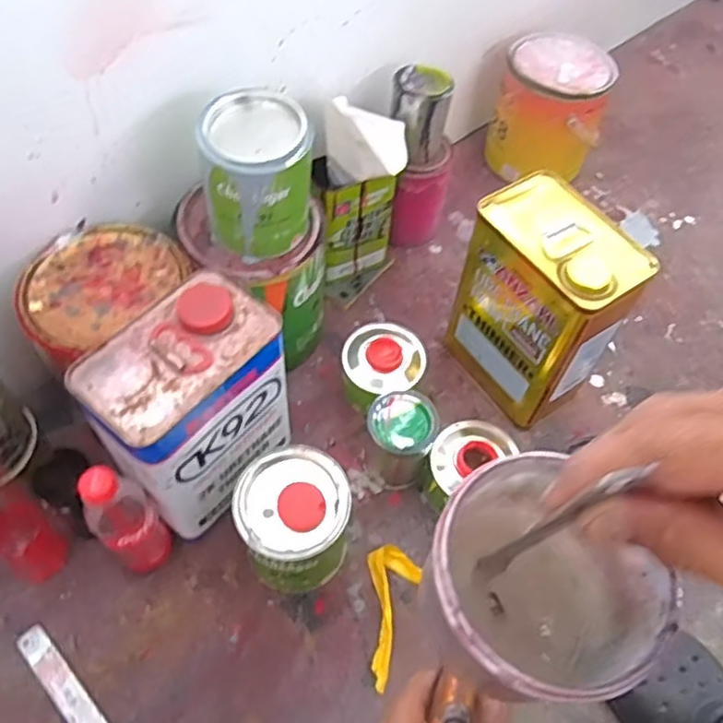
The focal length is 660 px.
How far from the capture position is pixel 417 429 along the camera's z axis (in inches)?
27.98

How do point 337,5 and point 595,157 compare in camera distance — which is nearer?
point 337,5

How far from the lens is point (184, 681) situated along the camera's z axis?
2.161 ft

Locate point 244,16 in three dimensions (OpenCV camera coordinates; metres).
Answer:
(-0.123, -0.363, 0.693)

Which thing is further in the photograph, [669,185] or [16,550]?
[669,185]

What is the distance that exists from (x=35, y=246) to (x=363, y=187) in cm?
37.7

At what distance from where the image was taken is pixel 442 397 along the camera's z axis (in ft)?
2.77

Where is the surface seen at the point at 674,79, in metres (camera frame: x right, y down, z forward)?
(0.606, -0.545, 1.276)

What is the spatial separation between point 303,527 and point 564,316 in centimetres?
32.5

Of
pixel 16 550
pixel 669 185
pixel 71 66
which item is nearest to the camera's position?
pixel 71 66

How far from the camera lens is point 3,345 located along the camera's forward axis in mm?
713

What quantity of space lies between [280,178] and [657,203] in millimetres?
713

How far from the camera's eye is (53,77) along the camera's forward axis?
1.929 feet

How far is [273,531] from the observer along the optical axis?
2.003 ft

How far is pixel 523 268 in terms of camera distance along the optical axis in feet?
2.18

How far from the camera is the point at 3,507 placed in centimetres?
67.2

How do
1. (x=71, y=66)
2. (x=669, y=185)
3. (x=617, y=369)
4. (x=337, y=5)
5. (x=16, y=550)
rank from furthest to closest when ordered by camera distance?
(x=669, y=185)
(x=617, y=369)
(x=337, y=5)
(x=16, y=550)
(x=71, y=66)

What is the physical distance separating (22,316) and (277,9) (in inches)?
16.42

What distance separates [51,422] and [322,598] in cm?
36.1

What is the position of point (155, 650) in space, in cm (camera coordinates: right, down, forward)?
(-20.9, 29.3, 66.9)

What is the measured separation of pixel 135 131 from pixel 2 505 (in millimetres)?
405

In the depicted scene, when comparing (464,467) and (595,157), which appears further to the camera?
(595,157)

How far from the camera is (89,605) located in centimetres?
68.3
